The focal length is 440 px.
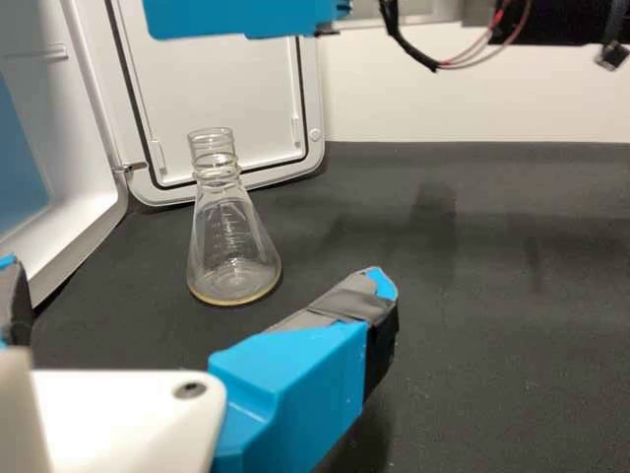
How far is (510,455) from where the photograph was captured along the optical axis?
0.23 meters

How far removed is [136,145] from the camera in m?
0.52

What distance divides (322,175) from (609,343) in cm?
42.4

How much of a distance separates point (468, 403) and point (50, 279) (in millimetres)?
353

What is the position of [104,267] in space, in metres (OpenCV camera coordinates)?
(-0.204, 0.029, 0.437)

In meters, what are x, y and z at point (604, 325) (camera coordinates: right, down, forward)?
(0.201, 0.060, 0.307)

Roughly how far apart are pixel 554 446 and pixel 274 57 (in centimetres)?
50.0

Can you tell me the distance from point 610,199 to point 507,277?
0.22 metres

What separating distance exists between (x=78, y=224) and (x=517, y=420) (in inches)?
17.49

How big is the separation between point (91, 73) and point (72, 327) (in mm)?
282

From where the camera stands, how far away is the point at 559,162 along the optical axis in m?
0.61

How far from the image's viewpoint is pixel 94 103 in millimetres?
495

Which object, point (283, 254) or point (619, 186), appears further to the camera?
point (619, 186)

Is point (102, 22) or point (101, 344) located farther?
point (102, 22)

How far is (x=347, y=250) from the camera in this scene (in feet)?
1.41

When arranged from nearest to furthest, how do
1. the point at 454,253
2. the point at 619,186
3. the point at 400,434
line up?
the point at 400,434, the point at 454,253, the point at 619,186

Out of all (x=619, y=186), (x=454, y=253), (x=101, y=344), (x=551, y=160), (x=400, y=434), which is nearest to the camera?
(x=400, y=434)

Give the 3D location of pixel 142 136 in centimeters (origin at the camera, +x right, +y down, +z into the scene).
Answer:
(-20.1, -12.0, 52.3)

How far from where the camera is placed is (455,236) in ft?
1.44

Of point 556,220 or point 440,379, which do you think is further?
point 556,220

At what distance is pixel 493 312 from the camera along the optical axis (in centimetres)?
32.8

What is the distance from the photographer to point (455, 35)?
0.65m

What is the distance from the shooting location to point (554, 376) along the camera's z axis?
269 mm
